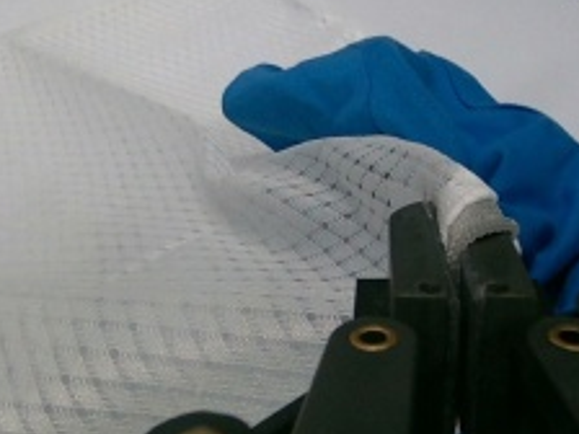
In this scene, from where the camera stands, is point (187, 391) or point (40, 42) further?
point (40, 42)

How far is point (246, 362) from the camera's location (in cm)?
19.1

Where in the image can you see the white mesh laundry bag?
[68, 282]

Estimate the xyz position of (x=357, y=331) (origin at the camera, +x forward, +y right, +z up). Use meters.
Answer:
(0.074, 0.009, -0.015)

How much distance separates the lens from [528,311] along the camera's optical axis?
0.237ft

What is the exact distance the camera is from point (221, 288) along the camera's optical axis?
0.209 meters

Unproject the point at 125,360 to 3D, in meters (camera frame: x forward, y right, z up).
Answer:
(0.197, -0.053, -0.048)

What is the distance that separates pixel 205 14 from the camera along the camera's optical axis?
0.330m

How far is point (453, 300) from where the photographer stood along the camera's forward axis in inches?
3.28

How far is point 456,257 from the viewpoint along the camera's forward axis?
0.091 meters

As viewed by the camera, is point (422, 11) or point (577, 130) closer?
point (577, 130)

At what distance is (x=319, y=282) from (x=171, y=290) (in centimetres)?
5.5

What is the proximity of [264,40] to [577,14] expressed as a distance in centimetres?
18.9

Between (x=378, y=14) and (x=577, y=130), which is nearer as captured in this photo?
(x=577, y=130)

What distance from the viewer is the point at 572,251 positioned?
144 millimetres

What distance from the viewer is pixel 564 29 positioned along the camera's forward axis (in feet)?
1.009

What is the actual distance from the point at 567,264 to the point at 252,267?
0.366 ft

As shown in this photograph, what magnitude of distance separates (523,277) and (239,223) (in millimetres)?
158
